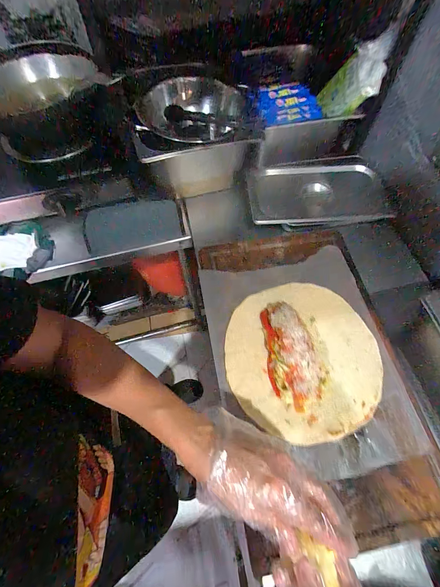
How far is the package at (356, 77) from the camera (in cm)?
55.4
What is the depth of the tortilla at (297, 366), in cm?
41.8
